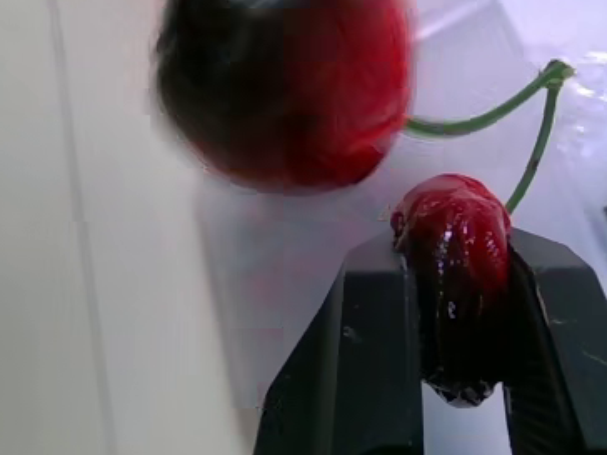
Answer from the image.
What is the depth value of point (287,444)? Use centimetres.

The camera is 6.2 centimetres from point (287,444).

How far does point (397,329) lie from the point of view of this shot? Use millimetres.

69 millimetres.

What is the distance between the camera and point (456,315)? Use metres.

Point (456,315) sits about 0.080 metres away.

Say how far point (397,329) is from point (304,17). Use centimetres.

Just about 3.6 centimetres.

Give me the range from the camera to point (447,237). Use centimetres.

Its depth is about 8.0 centimetres.

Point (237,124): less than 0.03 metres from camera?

no

